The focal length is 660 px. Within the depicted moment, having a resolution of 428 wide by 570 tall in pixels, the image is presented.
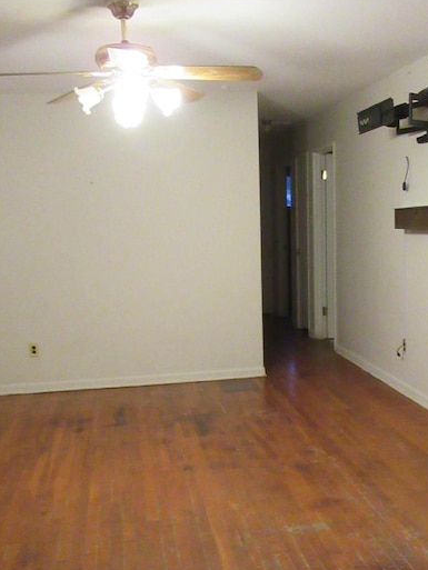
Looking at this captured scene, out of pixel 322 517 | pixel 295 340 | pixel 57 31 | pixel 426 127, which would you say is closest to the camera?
pixel 322 517

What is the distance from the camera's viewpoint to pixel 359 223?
19.4 feet

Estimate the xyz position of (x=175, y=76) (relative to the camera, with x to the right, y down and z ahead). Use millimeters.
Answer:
(-185, -993, 3292)

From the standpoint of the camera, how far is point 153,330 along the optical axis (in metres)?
5.63

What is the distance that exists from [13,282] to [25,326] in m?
0.36

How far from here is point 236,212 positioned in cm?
564

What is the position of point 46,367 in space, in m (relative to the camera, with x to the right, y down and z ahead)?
(-1.41, 0.70, 5.55)

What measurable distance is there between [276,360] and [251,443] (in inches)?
93.2

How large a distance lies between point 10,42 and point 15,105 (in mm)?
1590

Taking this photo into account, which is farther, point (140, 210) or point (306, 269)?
point (306, 269)

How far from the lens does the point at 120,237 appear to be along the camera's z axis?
5.52 m

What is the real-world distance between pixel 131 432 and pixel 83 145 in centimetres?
241

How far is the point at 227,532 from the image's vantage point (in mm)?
2886

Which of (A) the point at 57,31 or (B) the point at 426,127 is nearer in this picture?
(A) the point at 57,31

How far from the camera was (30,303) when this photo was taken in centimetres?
548

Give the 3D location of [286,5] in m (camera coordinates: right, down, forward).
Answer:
(0.34, -1.32, 3.27)

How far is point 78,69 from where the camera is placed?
4.58 meters

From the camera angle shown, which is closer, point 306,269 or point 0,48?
point 0,48

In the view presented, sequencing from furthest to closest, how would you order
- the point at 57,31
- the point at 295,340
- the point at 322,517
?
1. the point at 295,340
2. the point at 57,31
3. the point at 322,517

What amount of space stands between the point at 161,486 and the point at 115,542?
628 mm

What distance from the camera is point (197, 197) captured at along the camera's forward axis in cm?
558

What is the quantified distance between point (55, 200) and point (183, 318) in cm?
142

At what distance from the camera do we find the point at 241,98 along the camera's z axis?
5568 mm
